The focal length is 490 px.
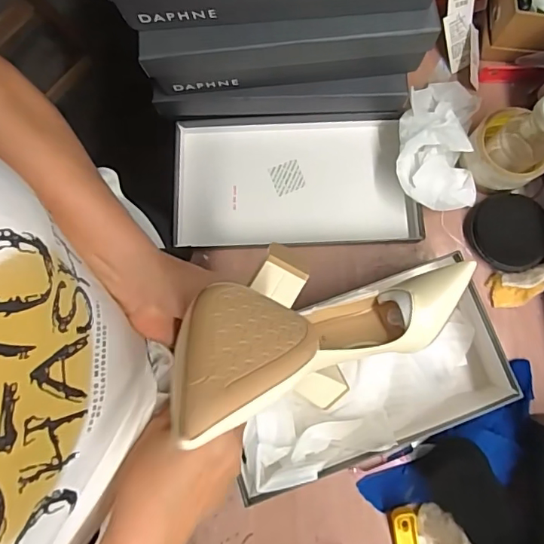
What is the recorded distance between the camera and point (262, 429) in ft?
1.759

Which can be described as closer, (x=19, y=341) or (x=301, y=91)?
(x=19, y=341)

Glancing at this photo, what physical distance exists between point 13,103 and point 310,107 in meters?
0.339

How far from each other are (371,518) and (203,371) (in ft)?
1.463

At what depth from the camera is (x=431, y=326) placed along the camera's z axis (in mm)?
506

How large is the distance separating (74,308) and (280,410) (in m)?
0.307

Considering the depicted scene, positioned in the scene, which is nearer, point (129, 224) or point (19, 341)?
point (19, 341)

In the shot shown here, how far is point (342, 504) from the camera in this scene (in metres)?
0.600

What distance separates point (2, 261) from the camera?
0.226 metres

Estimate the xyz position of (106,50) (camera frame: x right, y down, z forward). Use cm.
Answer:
(-44.4, -60.4, 124.4)

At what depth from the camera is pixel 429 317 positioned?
1.657ft

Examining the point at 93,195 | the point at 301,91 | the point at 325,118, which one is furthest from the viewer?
the point at 325,118

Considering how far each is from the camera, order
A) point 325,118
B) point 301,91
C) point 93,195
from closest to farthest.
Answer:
point 93,195
point 301,91
point 325,118

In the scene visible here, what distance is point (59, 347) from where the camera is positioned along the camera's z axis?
27.6 centimetres

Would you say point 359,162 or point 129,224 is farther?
point 359,162

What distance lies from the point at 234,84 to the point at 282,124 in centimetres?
10.5

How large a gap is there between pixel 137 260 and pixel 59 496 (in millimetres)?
156

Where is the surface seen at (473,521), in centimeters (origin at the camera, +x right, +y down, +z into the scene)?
(21.6, 25.4, 56.3)

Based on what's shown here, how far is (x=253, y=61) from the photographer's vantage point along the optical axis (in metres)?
0.472

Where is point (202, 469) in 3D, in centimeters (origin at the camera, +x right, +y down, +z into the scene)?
(-4.3, 11.9, 34.2)

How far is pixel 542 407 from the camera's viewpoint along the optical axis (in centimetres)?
58.6

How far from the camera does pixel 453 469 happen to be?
1.896 feet

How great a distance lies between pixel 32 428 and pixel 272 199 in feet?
1.377
